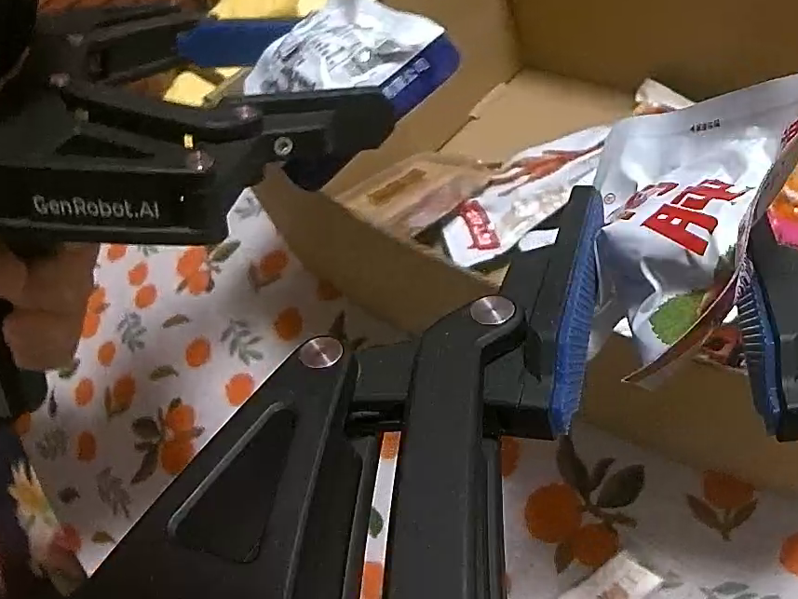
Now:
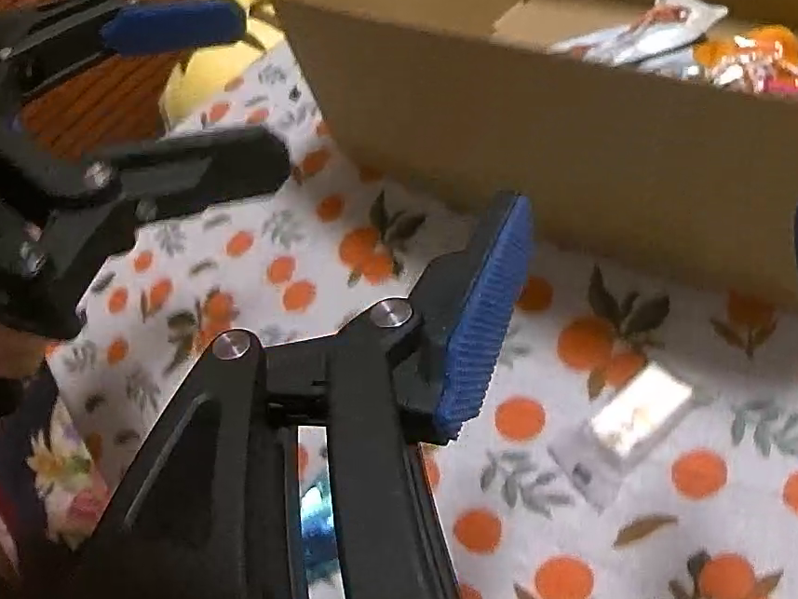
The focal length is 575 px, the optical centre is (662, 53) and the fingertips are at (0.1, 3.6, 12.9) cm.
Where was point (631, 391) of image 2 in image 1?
[599, 575]
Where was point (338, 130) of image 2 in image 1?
[293, 235]
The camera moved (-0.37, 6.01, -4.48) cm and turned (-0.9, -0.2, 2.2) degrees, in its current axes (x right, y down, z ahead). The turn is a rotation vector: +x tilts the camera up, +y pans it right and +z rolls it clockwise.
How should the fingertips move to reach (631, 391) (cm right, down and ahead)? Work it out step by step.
Same point in image 1: (599, 575)
Lens distortion: too large to triangulate
Depth by eye ≈ 18.9 cm
Right of the camera ≈ -1.1 cm
Down from the camera ≈ 12.7 cm
Offset = (right, down, depth) − fingertips = (-1.1, 12.7, 18.9) − (0.1, 3.6, 12.9) = (-1.2, 9.1, 6.0) cm
If I closed now, would that point be between the fingertips? no
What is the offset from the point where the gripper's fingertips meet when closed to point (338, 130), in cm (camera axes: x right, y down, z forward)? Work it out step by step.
Same point in image 1: (293, 235)
Lens distortion: too large to triangulate
Depth by eye ≈ 29.6 cm
Right of the camera ≈ -18.9 cm
Down from the camera ≈ 4.5 cm
Offset = (right, down, depth) − fingertips = (-18.9, 4.5, 29.6) − (0.1, 3.6, 12.9) = (-19.0, 0.9, 16.7) cm
If I closed now, would that point be between the fingertips? no
